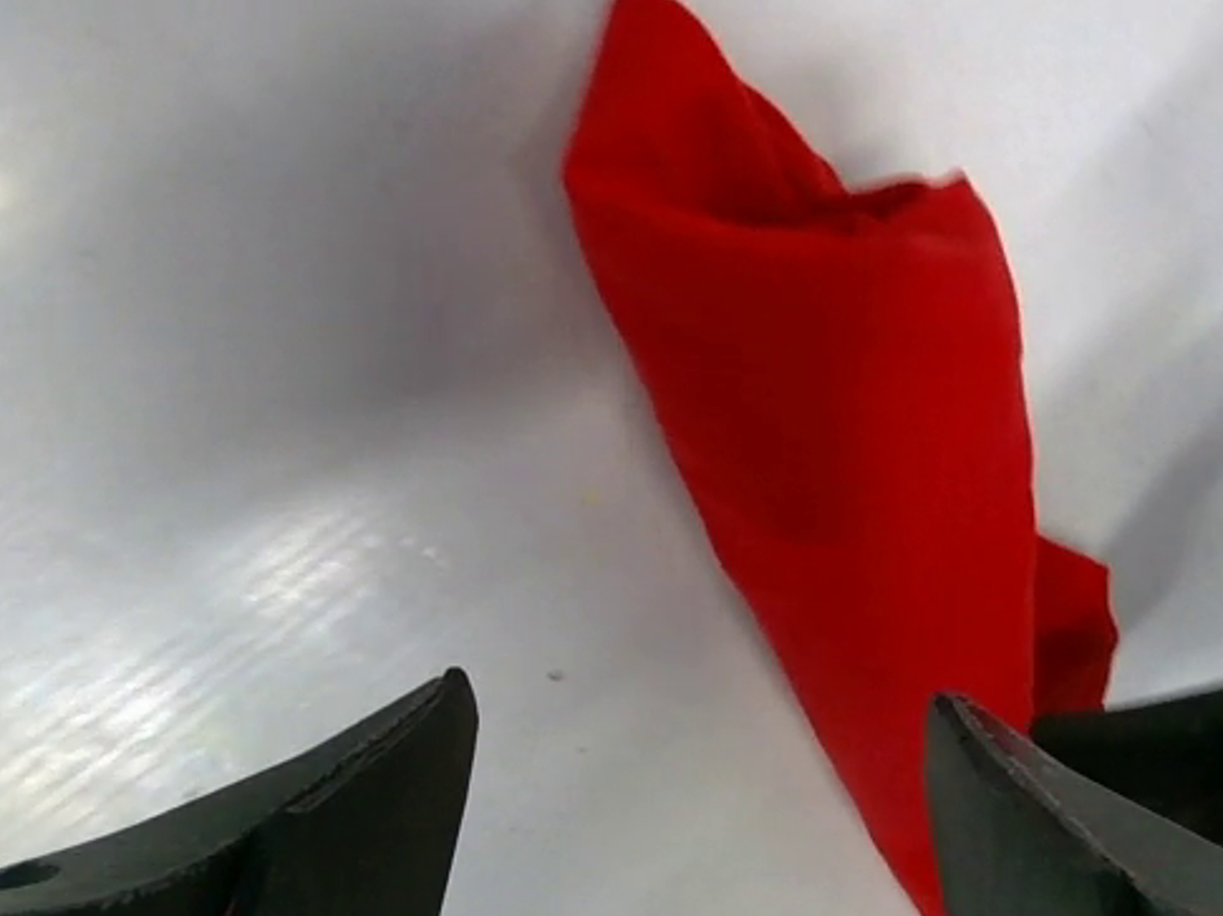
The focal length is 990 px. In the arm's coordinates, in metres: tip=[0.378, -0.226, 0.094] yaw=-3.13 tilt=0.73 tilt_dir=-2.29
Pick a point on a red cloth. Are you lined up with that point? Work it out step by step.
Red cloth: at (823, 334)
Going straight down, the gripper lands at: (518, 555)
Offset right in the picture ~ 0.047 m
Offset up in the picture ~ 0.049 m
Picture right, in the arm's axes = (cos(yaw), sin(yaw)) = (cos(-3.13), sin(-3.13)) = (-1.000, -0.012)
Picture up, in the arm's axes = (-sin(yaw), cos(yaw)) = (0.012, -1.000)
Move = offset right * picture right + offset up * picture up = 0.047 * (-1.000, -0.012) + 0.049 * (0.012, -1.000) = (-0.046, -0.050) m
Target = tip + move = (0.378, -0.226) + (-0.046, -0.050) = (0.332, -0.276) m
Length of the move = sqrt((-0.046)**2 + (-0.050)**2) = 0.068 m
Lined up (within 0.02 m)? 0.068 >= 0.02, so no
